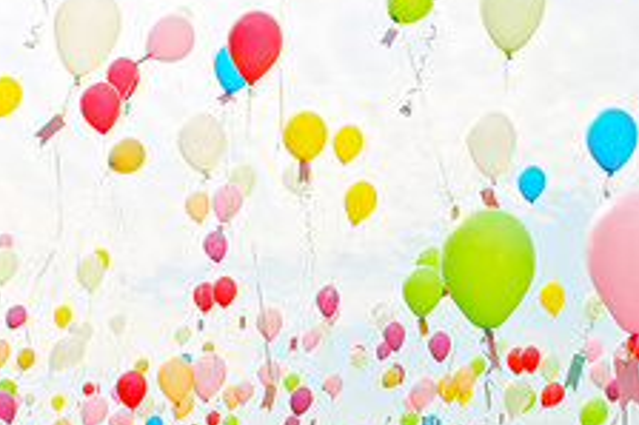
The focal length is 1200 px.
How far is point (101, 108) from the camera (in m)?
7.770
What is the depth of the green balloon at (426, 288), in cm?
860.9
